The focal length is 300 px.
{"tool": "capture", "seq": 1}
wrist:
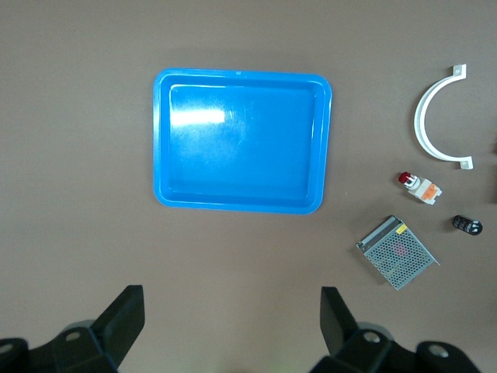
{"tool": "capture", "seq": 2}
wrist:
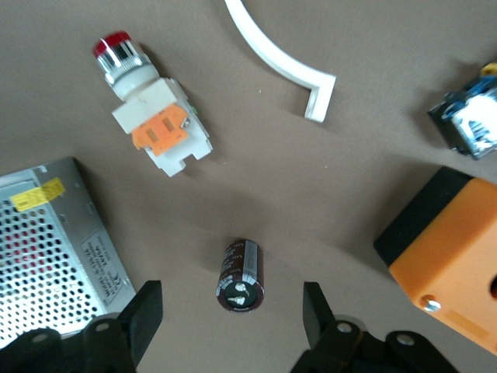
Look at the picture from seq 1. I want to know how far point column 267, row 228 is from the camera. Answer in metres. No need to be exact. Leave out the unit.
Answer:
0.63
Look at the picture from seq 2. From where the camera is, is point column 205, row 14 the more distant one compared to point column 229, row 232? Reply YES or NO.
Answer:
NO.
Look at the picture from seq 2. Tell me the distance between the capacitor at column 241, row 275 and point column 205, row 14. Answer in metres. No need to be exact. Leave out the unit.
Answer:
0.16
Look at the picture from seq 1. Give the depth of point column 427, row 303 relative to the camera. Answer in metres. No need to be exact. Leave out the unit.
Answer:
0.66
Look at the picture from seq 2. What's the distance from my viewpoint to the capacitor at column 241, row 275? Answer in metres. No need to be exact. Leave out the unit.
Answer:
0.18
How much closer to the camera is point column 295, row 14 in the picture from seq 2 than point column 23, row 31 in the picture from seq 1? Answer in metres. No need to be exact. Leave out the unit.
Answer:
0.40
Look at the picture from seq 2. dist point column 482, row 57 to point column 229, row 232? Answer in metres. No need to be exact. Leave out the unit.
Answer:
0.20
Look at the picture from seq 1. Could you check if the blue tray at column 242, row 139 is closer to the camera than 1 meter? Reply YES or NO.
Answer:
YES.
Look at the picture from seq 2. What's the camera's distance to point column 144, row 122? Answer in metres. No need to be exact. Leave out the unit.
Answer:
0.17
